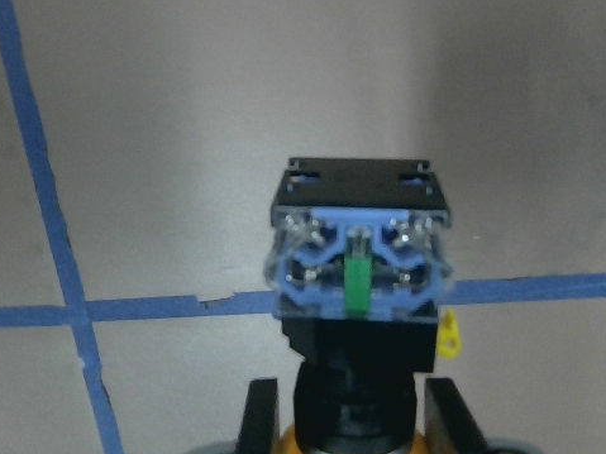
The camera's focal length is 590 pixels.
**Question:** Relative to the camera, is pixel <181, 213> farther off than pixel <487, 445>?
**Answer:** Yes.

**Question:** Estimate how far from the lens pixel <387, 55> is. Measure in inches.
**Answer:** Approx. 8 inches.

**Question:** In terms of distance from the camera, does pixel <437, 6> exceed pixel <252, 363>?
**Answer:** No.

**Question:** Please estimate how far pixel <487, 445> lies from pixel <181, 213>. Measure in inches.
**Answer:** Approx. 6 inches.

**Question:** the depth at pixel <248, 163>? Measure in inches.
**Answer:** Approx. 9 inches.

